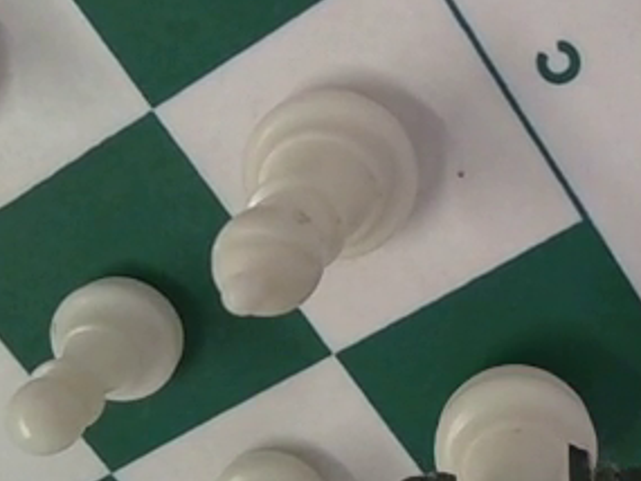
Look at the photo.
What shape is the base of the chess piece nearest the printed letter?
Its base is round.
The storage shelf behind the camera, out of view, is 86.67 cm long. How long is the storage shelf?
86.67 cm
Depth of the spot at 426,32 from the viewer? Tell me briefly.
Roughly 10.7 cm.
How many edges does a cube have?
A cube has twelve edges.
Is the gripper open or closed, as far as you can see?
Can't tell from this view.
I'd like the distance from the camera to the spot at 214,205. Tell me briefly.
It's about 12.1 cm away.
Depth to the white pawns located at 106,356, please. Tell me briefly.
Estimated at 12.0 cm.
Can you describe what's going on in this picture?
This is a close view from above of part of a green and white chessboard with several white chess pieces standing on it. A letter C is printed on the white border at the upper right, and some dark bits show along the bottom edge.
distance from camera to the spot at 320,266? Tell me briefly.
Somewhere near 9.0 cm.
